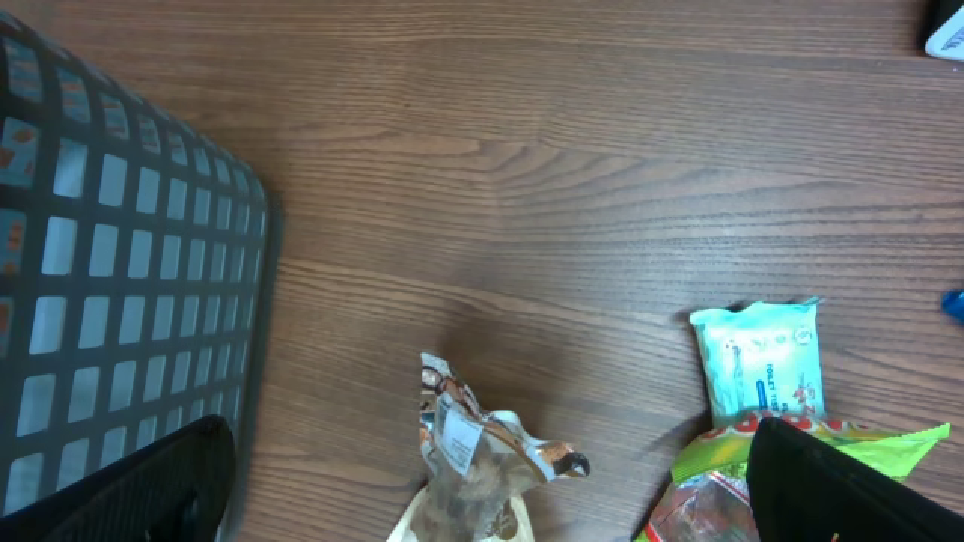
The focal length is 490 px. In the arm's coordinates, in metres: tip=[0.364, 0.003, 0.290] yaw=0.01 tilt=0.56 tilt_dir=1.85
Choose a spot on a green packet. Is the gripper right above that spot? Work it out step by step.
Green packet: pixel (889, 450)
Where the gripper would land: (544, 348)
Error right in the picture ~ 0.193 m
Error up in the picture ~ -0.046 m
Picture right, in the arm's axes = (cos(yaw), sin(yaw)) = (cos(0.01), sin(0.01)) = (1.000, 0.010)
Picture up, in the arm's axes = (-sin(yaw), cos(yaw)) = (-0.010, 1.000)
Move = error right * picture right + error up * picture up = 0.193 * (1.000, 0.010) + (-0.046) * (-0.010, 1.000) = (0.193, -0.044) m
Goal = tip + move = (0.364, 0.003) + (0.193, -0.044) = (0.557, -0.041) m
Length of the move = sqrt(0.193**2 + (-0.044)**2) = 0.198 m
Lined up (within 0.02 m)? 0.198 >= 0.02, so no
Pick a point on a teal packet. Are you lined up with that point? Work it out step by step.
Teal packet: pixel (758, 339)
Where the gripper would land: (544, 348)
Error right in the picture ~ 0.144 m
Error up in the picture ~ 0.012 m
Picture right, in the arm's axes = (cos(yaw), sin(yaw)) = (cos(0.01), sin(0.01)) = (1.000, 0.010)
Picture up, in the arm's axes = (-sin(yaw), cos(yaw)) = (-0.010, 1.000)
Move = error right * picture right + error up * picture up = 0.144 * (1.000, 0.010) + 0.012 * (-0.010, 1.000) = (0.144, 0.013) m
Goal = tip + move = (0.364, 0.003) + (0.144, 0.013) = (0.508, 0.016) m
Length of the move = sqrt(0.144**2 + 0.013**2) = 0.145 m
Lined up (within 0.02 m)? 0.145 >= 0.02, so no
